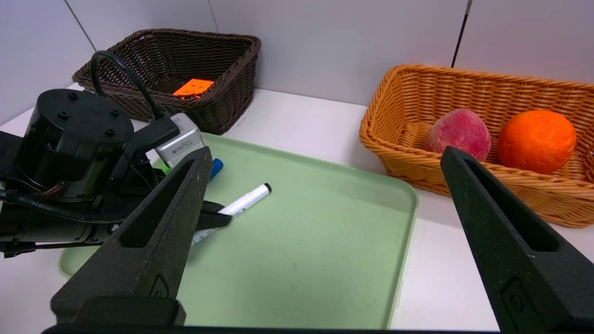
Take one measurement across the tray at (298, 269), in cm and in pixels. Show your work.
True size ≈ 22.3 cm
Edge pixels: (215, 232), (404, 264)
Size in the image = √((404 - 215)² + (264 - 232)²) = 192 px
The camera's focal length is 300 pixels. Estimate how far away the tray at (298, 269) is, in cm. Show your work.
Distance from the camera = focal length × true size / size in the image = 300 × 22.3 / 192 = 34.8 cm
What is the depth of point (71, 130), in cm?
19.3
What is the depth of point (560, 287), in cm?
6.8
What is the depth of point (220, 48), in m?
0.552
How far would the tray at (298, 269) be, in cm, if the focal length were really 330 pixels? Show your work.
Distance from the camera = focal length × true size / size in the image = 330 × 22.3 / 192 = 38.3 cm
